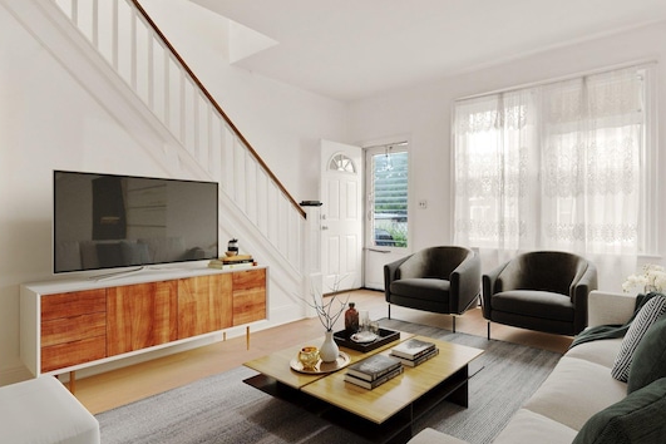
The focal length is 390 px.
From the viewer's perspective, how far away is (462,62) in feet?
14.4

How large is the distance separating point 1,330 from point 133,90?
1.91 meters

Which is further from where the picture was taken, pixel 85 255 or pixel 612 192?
pixel 612 192

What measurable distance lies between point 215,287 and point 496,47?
3.60m

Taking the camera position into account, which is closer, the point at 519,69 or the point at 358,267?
the point at 519,69

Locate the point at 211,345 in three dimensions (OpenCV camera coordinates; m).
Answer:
(-1.07, 1.09, 3.52)

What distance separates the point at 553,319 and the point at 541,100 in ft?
7.76

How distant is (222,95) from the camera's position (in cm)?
457

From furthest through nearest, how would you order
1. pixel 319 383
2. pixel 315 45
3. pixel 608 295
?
pixel 315 45 > pixel 608 295 > pixel 319 383

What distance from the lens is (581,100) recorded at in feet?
12.5

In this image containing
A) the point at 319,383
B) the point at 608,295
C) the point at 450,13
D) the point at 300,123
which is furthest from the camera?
the point at 300,123

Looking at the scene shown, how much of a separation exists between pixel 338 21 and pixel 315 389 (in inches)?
121

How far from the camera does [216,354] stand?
3.31m

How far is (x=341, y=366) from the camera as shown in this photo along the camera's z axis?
2136 mm

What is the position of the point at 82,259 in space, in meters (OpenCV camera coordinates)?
(-1.69, 0.25, 2.72)

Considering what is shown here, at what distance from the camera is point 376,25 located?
356 cm

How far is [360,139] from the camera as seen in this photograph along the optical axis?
5887 millimetres

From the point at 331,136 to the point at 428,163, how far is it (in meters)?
1.56

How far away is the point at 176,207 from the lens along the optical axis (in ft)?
10.4

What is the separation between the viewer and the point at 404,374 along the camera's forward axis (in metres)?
2.07

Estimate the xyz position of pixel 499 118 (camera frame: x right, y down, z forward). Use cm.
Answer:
(191, -118, 439)

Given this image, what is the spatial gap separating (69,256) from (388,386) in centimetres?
223

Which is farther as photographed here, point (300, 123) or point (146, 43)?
point (300, 123)
